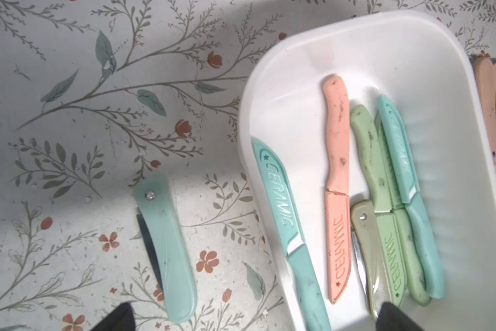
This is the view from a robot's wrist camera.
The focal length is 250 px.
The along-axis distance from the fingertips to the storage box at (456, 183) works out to 10.5 centimetres.
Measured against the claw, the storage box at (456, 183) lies right.
